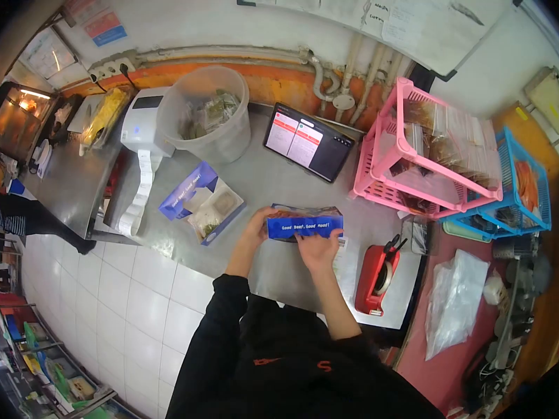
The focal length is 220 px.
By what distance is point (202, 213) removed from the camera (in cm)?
60.9

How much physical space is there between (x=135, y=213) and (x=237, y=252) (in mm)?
436

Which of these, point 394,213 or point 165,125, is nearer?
point 165,125

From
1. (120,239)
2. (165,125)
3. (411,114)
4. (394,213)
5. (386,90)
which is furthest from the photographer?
(120,239)

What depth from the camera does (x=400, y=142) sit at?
30.5cm

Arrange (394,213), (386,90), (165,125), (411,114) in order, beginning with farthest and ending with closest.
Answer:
1. (394,213)
2. (165,125)
3. (386,90)
4. (411,114)

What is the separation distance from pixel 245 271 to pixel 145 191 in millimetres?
500

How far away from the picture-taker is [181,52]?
1.574ft

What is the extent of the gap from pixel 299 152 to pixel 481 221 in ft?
2.307

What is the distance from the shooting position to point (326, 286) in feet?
1.418

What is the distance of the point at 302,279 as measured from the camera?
1.981 ft

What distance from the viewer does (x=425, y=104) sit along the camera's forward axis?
0.346m

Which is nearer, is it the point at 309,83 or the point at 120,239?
the point at 309,83

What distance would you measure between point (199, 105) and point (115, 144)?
40.4cm

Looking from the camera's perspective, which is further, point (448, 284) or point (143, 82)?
point (143, 82)

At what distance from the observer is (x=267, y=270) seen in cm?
60.6

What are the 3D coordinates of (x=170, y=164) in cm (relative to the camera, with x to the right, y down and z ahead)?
(-39.4, -16.6, 69.9)

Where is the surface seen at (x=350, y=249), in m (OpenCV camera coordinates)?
(0.210, 0.116, 0.604)

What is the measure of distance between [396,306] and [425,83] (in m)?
0.634

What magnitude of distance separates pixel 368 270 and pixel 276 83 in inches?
24.32

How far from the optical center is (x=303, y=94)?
0.598 meters

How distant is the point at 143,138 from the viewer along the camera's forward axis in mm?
582

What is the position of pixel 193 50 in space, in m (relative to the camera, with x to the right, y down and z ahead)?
(-0.256, -0.477, 0.472)
